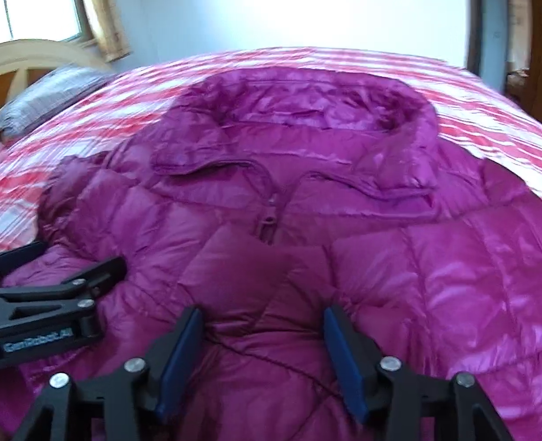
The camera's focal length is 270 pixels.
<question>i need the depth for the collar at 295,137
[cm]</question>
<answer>22.9 cm</answer>
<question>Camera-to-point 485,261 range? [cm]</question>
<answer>10.4 cm</answer>
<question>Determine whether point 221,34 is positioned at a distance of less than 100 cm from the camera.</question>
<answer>no</answer>
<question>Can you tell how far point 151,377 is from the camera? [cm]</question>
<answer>6.3 cm</answer>
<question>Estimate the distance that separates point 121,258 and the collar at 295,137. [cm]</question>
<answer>16.9 cm</answer>
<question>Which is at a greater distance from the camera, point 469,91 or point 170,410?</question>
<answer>point 469,91</answer>
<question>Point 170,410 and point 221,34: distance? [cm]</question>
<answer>223.2 cm</answer>
